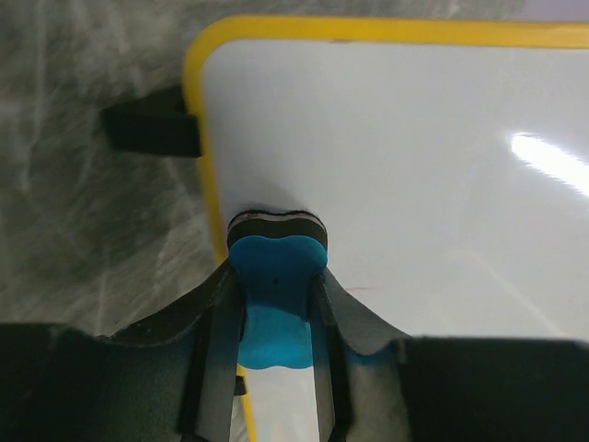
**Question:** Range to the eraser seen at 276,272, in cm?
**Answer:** 12.8 centimetres

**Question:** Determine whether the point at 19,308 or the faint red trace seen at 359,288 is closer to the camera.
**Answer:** The point at 19,308

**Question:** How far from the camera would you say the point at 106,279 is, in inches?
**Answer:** 5.6 inches

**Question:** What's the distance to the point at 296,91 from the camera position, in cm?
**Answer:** 11.0 centimetres

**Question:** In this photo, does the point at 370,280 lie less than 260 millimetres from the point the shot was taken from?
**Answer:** Yes

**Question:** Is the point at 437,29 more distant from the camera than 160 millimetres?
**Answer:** No

